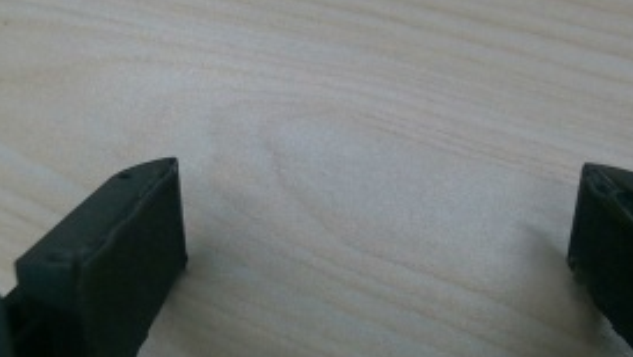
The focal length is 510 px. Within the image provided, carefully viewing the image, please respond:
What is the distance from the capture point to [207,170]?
0.114 metres

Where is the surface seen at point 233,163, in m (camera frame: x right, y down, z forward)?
(-0.019, -0.003, 0.114)

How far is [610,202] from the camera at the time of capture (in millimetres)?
74

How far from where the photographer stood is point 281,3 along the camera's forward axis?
0.445 ft

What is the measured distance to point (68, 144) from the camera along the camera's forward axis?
118 millimetres

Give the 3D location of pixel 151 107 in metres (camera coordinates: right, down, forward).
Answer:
(-0.039, -0.017, 0.122)

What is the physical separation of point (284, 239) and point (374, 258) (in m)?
0.019

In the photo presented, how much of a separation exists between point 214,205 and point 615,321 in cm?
7.7

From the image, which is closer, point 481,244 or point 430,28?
point 481,244

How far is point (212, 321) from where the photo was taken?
99 mm

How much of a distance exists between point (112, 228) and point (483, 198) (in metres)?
0.076

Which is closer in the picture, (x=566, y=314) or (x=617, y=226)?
(x=617, y=226)

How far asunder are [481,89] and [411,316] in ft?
0.190

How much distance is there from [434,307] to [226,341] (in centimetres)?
4.1

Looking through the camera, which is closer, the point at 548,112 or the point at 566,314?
the point at 566,314

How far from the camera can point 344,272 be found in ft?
0.336

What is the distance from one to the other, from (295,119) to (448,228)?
4.3 cm

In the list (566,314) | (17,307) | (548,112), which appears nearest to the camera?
(17,307)

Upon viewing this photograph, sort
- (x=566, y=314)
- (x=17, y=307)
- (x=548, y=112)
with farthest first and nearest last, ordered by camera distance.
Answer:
1. (x=548, y=112)
2. (x=566, y=314)
3. (x=17, y=307)

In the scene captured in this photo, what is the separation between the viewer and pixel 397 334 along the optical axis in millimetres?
97

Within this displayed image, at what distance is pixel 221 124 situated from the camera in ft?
0.391

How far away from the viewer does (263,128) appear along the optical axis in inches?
4.65

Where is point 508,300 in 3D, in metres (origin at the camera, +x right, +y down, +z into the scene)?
(0.038, 0.024, 0.099)
